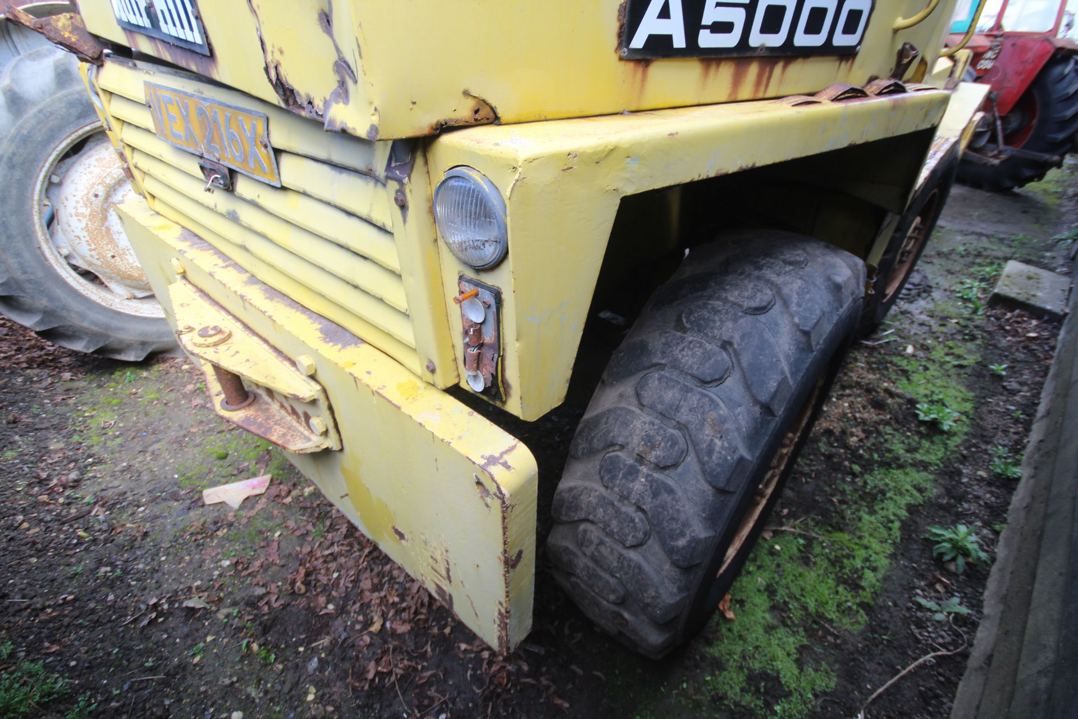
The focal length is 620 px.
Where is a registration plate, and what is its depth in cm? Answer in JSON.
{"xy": [214, 131], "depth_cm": 163.6}
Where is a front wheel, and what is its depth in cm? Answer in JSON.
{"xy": [699, 431], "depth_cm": 137.7}
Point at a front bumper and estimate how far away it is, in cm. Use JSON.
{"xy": [373, 430], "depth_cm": 153.6}
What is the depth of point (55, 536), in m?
2.340
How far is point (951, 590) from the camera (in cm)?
217.0
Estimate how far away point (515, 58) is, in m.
1.104
